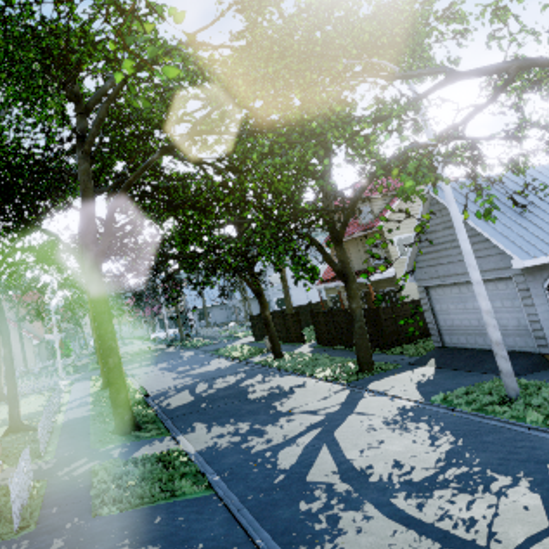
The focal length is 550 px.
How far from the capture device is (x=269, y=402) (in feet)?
74.3

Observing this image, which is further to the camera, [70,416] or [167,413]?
[70,416]

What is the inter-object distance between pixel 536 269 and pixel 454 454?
347 inches

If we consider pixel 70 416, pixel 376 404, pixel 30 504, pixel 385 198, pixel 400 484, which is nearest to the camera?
pixel 400 484

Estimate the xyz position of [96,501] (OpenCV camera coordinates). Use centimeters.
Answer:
(-424, 514, 1334)

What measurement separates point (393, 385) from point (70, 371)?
41.9 m

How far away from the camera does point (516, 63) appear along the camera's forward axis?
9.82 m

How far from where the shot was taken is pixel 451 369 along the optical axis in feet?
73.2

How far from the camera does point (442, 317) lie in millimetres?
24777

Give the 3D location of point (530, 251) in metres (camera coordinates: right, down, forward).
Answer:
(7.82, -0.96, 19.73)

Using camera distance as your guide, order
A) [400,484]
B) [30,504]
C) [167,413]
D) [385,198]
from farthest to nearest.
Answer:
1. [385,198]
2. [167,413]
3. [30,504]
4. [400,484]

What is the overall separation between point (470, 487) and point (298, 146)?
6887mm

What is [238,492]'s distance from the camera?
526 inches

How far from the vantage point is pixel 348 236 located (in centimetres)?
3996

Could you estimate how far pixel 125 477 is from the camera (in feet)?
49.2

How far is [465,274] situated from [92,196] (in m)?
14.2

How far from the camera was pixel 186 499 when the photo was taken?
520 inches

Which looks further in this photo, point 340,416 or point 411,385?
point 411,385

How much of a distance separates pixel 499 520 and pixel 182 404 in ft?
56.4

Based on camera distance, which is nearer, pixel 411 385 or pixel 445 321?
pixel 411 385

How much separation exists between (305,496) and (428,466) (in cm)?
264

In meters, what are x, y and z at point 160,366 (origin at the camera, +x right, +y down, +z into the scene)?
(-9.26, 6.95, 44.34)

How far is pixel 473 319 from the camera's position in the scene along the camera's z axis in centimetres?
2304
